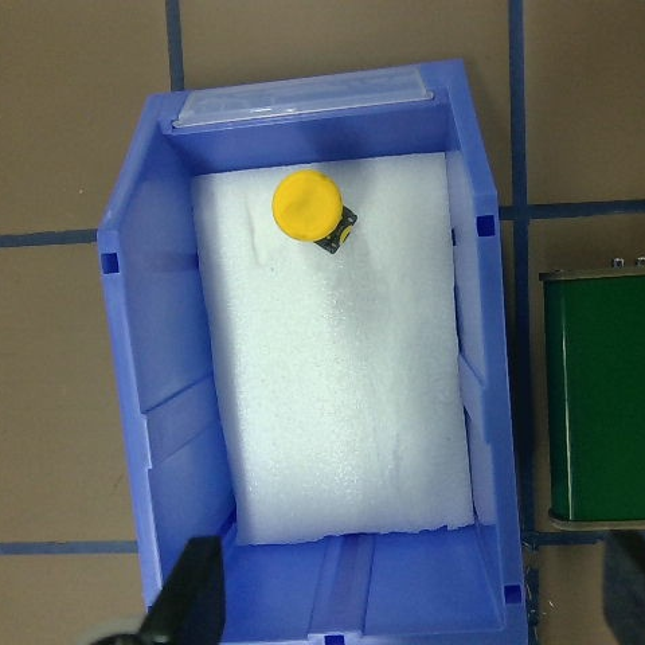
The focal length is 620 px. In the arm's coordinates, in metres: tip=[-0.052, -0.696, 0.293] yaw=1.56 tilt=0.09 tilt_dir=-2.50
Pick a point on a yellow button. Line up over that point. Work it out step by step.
Yellow button: pixel (307, 200)
Where the gripper would land: (401, 391)
Gap right in the image ≈ -0.049 m
Gap up in the image ≈ 0.116 m
Image right, in the arm's axes = (cos(yaw), sin(yaw)) = (cos(1.56), sin(1.56)) = (0.011, 1.000)
Image up, in the arm's axes = (-sin(yaw), cos(yaw)) = (-1.000, 0.011)
Move = gap right × image right + gap up × image up = -0.049 × (0.011, 1.000) + 0.116 × (-1.000, 0.011) = (-0.117, -0.048) m
Goal = tip + move = (-0.052, -0.696) + (-0.117, -0.048) = (-0.169, -0.744) m
Length of the move = √((-0.117)² + (-0.048)²) = 0.126 m
Lined up to begin with (within 0.02 m)? 0.126 ≥ 0.02, so no
